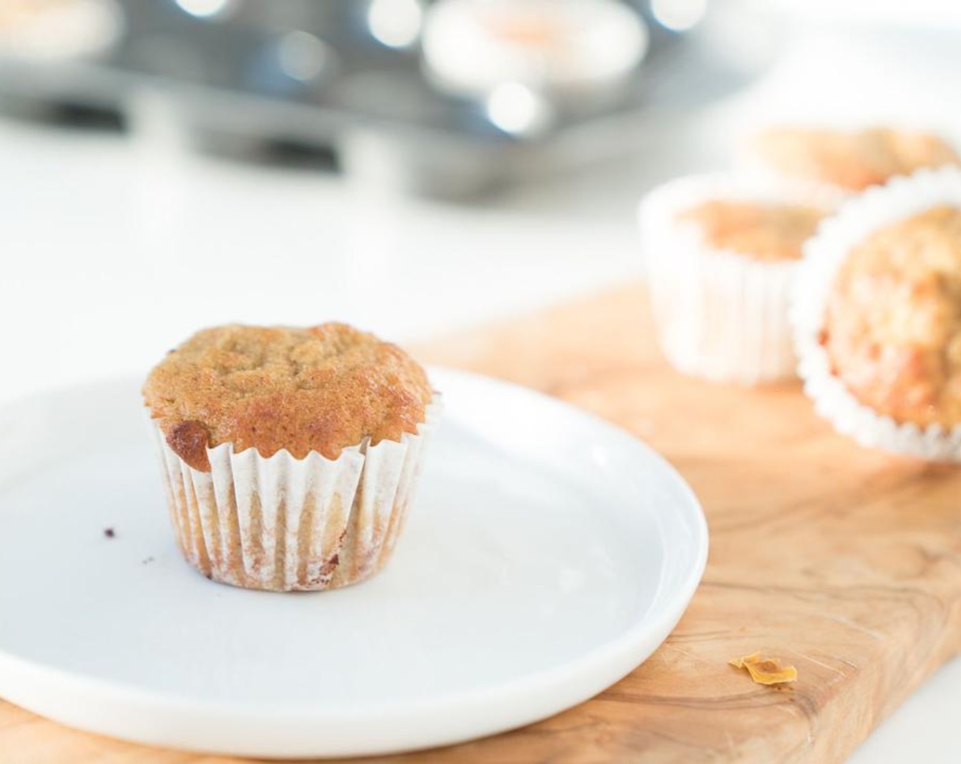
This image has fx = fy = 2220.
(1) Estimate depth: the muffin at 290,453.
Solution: 509 millimeters
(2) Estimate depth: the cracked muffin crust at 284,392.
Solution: 515 millimeters
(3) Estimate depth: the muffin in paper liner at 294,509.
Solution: 518 millimeters
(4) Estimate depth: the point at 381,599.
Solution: 519 millimeters
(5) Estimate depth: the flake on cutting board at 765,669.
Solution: 501 millimeters
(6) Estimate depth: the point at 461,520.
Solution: 559 millimeters
